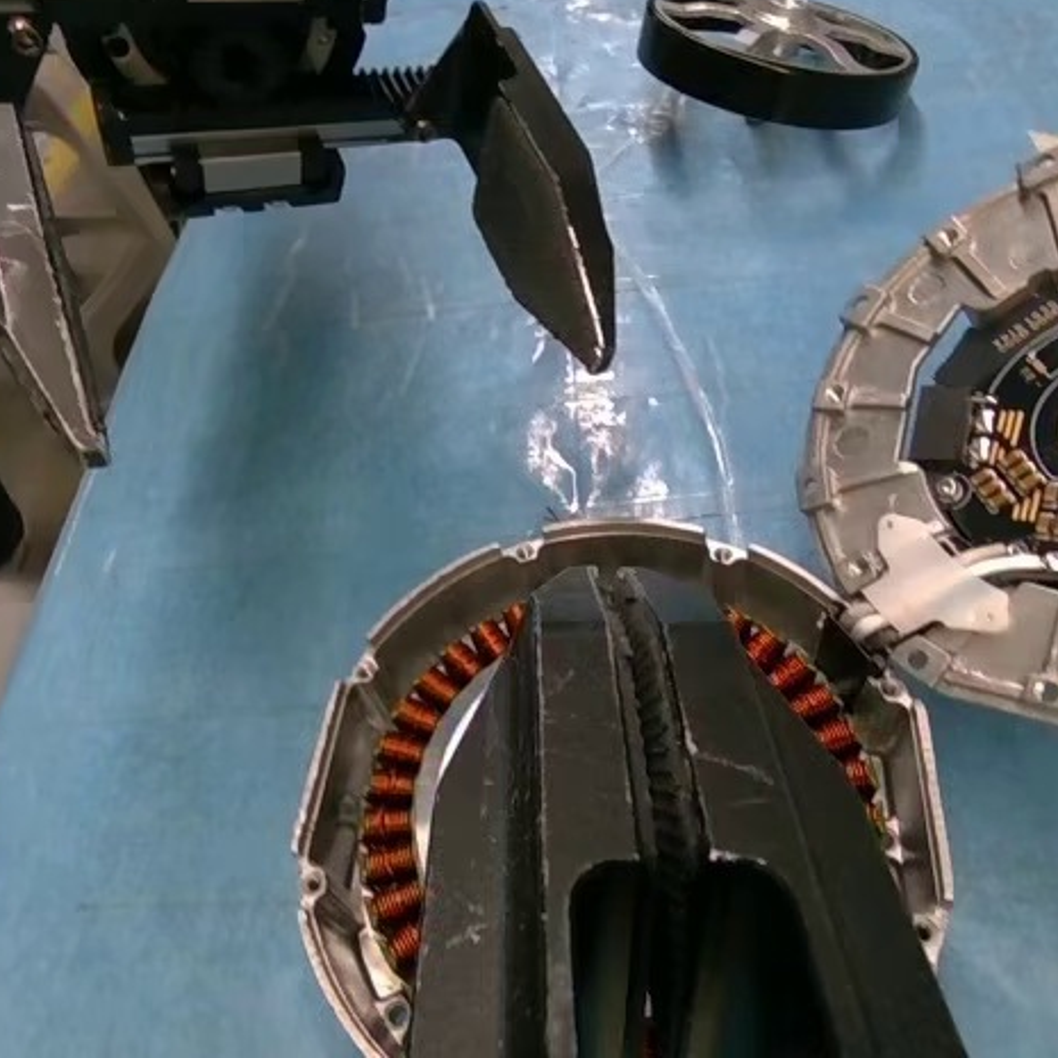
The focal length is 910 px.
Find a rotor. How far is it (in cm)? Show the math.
Location: (779, 53)
Edges: (643, 31), (910, 85)
Size in pixels = √((910 − 643)² + (85 − 31)²) = 272 px
Real size ≈ 7.8 cm
Depth = focal length × real size / size in pixels = 910 × 7.8 / 272 = 26.1 cm
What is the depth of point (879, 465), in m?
0.147
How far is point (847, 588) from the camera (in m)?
0.141
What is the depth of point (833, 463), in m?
0.152
